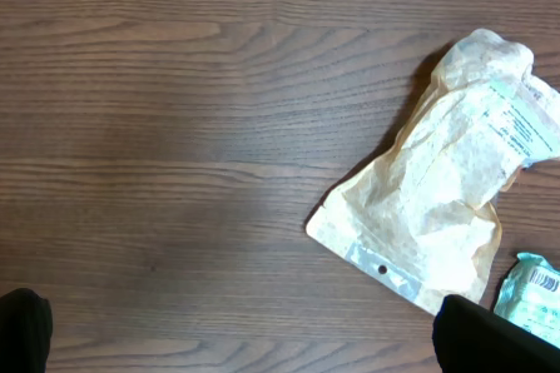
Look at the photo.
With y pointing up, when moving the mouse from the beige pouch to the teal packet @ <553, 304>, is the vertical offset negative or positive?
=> negative
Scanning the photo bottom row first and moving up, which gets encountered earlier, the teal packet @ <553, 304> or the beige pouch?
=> the teal packet
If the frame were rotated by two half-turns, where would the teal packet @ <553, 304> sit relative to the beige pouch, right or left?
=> right
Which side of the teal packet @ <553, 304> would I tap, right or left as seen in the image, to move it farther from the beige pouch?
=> left
